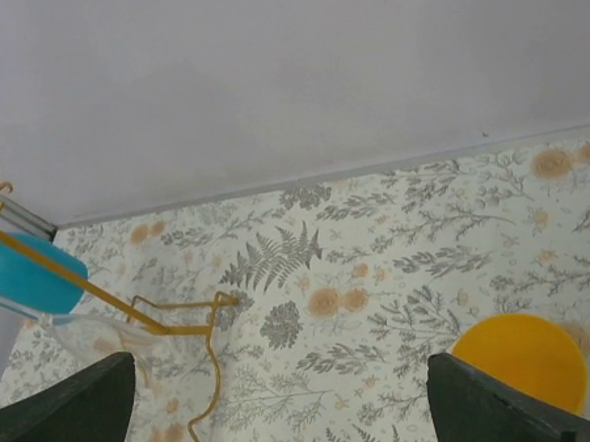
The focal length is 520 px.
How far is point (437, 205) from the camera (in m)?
0.60
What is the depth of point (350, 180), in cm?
68.0
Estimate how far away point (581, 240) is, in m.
0.50
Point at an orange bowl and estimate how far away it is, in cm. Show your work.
Pixel: (523, 350)
Edges: (474, 326), (586, 382)
Apparent span = √((586 - 474)² + (382 - 326)²) = 125 px
True span ≈ 7.5 cm
Depth = focal length · true span / apparent span = 520 · 7.5 / 125 = 31.2 cm
